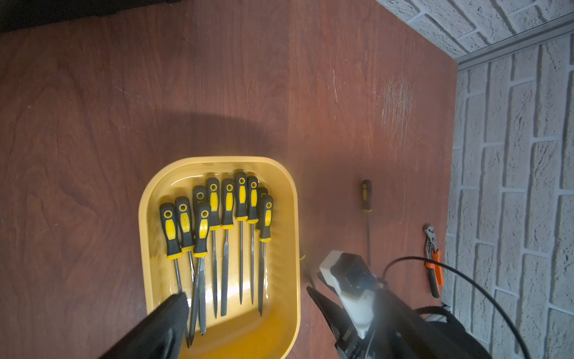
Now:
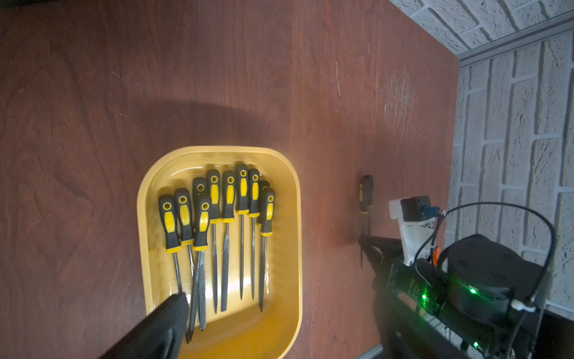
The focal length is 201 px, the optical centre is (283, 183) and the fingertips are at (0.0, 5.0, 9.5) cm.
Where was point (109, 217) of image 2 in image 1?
[113, 225]
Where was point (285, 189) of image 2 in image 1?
[283, 196]
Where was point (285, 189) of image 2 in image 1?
[282, 196]
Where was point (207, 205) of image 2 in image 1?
[206, 212]
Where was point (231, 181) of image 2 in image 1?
[230, 188]
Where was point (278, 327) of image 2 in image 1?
[277, 332]
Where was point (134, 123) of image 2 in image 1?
[136, 135]
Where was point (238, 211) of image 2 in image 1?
[237, 218]
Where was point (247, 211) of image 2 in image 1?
[246, 217]
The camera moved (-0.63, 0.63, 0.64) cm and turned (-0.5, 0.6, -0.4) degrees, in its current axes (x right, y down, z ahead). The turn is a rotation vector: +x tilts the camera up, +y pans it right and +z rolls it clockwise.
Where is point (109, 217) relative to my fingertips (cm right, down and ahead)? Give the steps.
Same point in image 1: (113, 225)
Lens distortion: small
Without the rotation = (113, 225) rotated by (0.5, -0.6, 0.4) degrees = (109, 222)
Parallax in y = 222 - 217 = 5 px, too small to triangulate
Estimated depth ≈ 21.0 cm
Right of the camera ≈ -18.2 cm
Down from the camera ≈ 3.2 cm
From the fingertips = (right, down, depth) - fingertips = (-18.2, 3.2, 21.0) - (0.0, 5.0, 9.5) = (-18.2, -1.8, 11.5) cm
Would closing now pinch that exact spot? no
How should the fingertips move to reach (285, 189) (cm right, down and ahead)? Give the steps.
Same point in image 1: (283, 196)
Lens distortion: small
Without the rotation = (283, 196) rotated by (0.5, -0.6, 0.4) degrees = (281, 194)
Parallax in y = 194 - 189 = 5 px, too small to triangulate
Estimated depth ≈ 26.6 cm
Right of the camera ≈ 0.4 cm
Down from the camera ≈ 0.7 cm
From the fingertips = (right, down, depth) - fingertips = (0.4, 0.7, 26.6) - (0.0, 5.0, 9.5) = (0.4, -4.3, 17.1) cm
Would closing now pinch that exact spot? no
